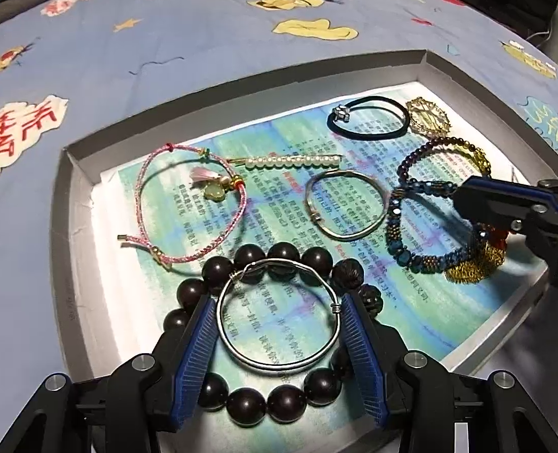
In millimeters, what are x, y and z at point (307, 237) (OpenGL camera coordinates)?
(14, -5, -152)

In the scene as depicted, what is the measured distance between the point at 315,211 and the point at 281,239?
0.083ft

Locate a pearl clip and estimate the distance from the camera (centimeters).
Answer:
(294, 161), 17.7 centimeters

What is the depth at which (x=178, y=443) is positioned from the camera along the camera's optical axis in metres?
0.094

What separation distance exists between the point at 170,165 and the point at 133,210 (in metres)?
0.036

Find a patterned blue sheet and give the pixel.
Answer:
[180, 42]

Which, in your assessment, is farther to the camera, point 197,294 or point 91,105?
point 91,105

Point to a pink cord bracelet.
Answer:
(190, 204)

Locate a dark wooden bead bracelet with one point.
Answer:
(276, 402)

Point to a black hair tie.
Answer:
(370, 118)

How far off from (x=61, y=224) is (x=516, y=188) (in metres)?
0.222

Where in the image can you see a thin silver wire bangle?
[281, 367]

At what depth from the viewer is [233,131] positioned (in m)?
0.194

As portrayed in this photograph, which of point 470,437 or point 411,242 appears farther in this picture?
point 411,242

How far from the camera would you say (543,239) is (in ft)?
0.296

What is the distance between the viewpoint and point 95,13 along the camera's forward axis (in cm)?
39.4

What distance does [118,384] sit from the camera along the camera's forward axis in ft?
0.215

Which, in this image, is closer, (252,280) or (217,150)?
(252,280)

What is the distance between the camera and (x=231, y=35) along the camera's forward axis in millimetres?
294

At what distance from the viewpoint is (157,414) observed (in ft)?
0.202

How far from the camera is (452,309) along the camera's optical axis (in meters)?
0.130

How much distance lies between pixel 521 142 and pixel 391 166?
0.384 feet

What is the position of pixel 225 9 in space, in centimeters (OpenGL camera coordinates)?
(-7.6, 30.4, -35.7)
